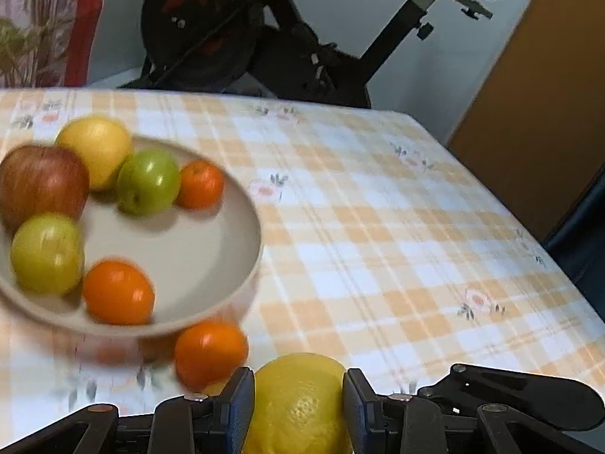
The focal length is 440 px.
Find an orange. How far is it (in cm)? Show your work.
Location: (210, 355)
Endpoints: (174, 368), (246, 339)
Size in pixels = √((246 − 174)² + (368 − 339)²) = 78 px
Physical size ≈ 4.3 cm
Distance = focal length × physical size / size in pixels = 440 × 4.3 / 78 = 24.3 cm
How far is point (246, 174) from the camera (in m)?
0.396
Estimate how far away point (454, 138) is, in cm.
86.4
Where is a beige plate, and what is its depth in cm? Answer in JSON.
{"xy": [212, 243], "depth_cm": 31.3}
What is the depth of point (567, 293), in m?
0.453
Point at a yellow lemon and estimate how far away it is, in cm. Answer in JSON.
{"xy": [297, 419], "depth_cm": 14.2}
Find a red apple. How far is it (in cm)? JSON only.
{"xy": [41, 184], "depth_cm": 22.5}
